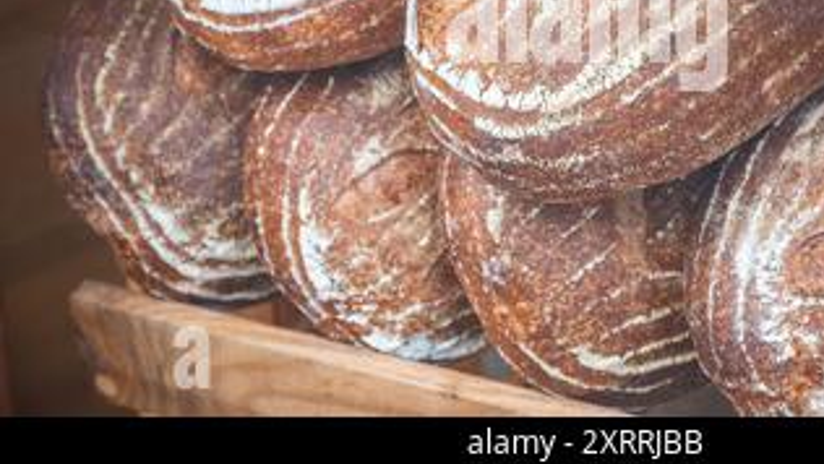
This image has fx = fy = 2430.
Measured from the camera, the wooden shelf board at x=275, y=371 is 1.063 meters away.
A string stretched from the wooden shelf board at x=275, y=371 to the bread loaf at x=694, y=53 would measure 0.272 meters.
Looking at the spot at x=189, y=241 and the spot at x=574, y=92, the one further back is the spot at x=189, y=241.
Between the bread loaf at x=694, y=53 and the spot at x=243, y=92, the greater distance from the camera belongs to the spot at x=243, y=92.
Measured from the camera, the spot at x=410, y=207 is 1.034 meters away.
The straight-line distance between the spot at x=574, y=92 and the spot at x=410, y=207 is 0.147 meters.
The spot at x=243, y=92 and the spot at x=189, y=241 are 0.073 meters apart.
